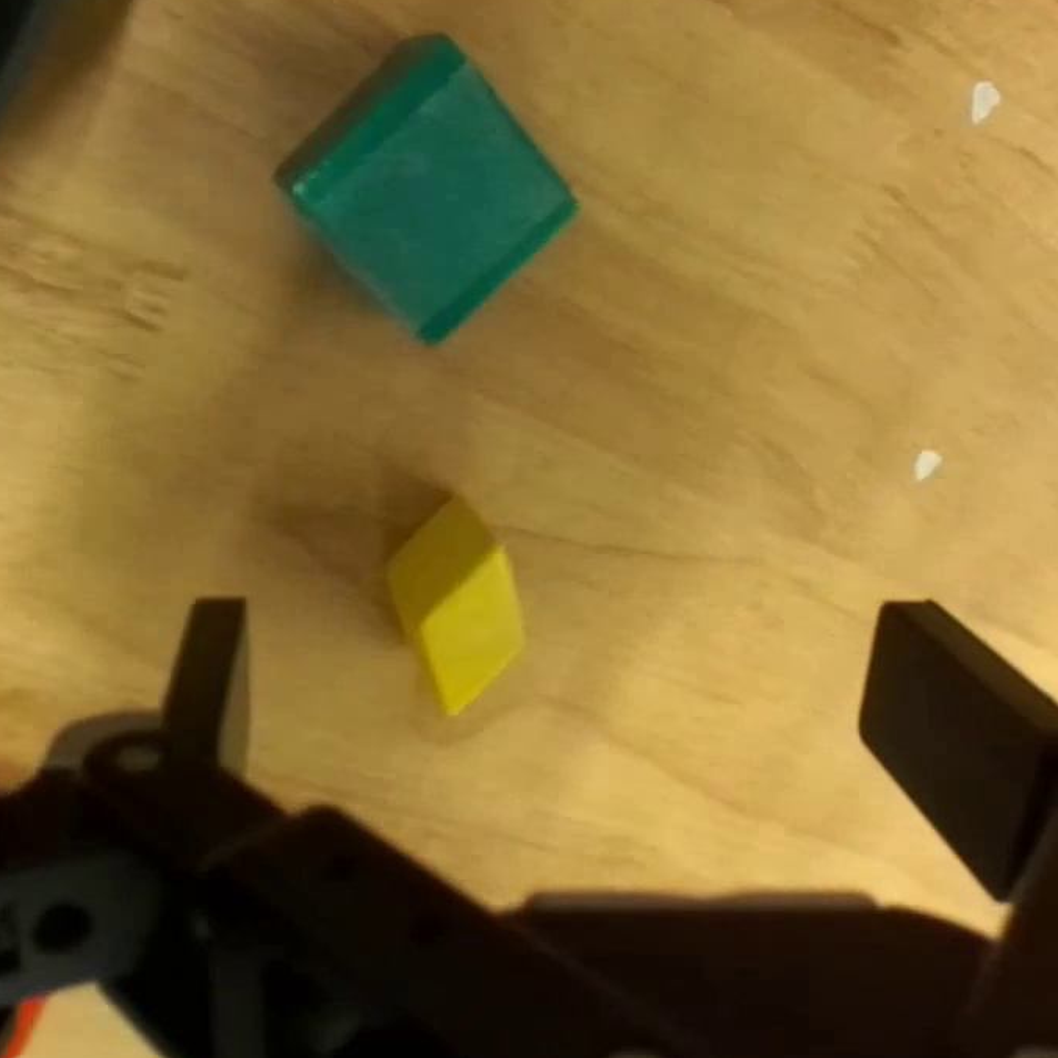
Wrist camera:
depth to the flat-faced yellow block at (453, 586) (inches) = 8.2
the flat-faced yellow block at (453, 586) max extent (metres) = 0.031
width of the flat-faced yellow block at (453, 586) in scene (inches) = 0.9
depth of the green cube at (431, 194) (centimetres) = 17.4
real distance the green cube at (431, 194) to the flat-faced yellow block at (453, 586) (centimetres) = 6.9
